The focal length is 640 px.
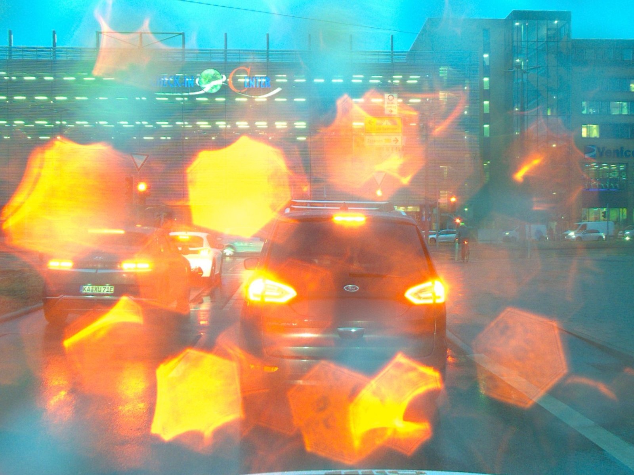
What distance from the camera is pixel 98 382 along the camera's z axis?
10.1 metres

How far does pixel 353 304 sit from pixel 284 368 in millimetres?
716

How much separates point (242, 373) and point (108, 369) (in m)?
5.76

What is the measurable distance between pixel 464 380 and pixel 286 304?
152 cm

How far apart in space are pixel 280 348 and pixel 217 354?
488mm

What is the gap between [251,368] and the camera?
5.03m

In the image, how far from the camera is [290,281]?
5086 millimetres

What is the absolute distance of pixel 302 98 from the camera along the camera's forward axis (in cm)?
2725

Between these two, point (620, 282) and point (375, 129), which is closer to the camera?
point (620, 282)

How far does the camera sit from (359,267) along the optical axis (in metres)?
5.11

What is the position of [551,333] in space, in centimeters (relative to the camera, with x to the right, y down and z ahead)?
(351, 138, 945)

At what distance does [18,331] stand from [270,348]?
21.3 feet

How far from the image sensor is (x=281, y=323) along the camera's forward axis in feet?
16.7

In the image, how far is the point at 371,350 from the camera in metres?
5.01

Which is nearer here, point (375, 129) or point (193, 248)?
point (193, 248)

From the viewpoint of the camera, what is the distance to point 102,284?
33.4ft

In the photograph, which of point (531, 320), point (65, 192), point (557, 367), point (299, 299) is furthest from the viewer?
point (65, 192)

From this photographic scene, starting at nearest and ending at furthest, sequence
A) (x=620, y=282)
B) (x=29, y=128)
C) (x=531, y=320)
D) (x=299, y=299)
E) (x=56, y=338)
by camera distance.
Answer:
1. (x=299, y=299)
2. (x=56, y=338)
3. (x=531, y=320)
4. (x=620, y=282)
5. (x=29, y=128)

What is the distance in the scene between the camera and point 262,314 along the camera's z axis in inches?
201

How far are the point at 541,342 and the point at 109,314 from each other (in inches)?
257

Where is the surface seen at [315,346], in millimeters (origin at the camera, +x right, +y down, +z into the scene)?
(-13, 821, 5045)

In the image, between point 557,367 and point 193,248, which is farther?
point 193,248

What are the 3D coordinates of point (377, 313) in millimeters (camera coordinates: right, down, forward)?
(481, 577, 5079)
